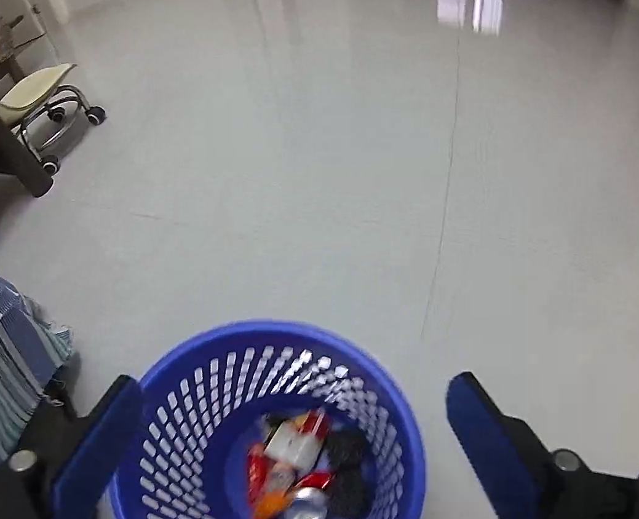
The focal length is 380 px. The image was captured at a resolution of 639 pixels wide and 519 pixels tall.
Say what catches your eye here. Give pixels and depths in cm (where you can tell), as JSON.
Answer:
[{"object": "floor", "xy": [293, 180], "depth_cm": 53.6}, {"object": "trash", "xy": [313, 477]}, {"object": "can", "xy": [308, 509]}]

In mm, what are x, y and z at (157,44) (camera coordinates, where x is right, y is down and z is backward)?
(-462, -643, -911)

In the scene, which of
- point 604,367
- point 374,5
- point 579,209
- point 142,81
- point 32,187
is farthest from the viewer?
point 374,5

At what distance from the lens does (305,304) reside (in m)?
0.43

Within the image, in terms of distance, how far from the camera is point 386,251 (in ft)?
1.51

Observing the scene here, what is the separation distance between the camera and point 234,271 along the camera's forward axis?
1.509ft

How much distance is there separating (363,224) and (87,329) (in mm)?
393

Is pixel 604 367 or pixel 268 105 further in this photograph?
pixel 268 105

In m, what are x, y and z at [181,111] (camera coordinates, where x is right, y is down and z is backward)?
(-0.266, -0.296, -0.673)

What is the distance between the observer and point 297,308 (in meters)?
0.43

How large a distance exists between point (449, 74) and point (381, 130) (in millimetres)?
257

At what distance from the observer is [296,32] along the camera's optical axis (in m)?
0.83

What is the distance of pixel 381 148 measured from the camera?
56.2 centimetres

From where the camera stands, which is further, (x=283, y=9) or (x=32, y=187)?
(x=283, y=9)

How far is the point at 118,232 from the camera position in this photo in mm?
515

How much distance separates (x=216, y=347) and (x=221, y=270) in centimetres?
18.7

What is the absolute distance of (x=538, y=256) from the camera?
438 mm

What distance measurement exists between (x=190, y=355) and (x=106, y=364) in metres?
0.21
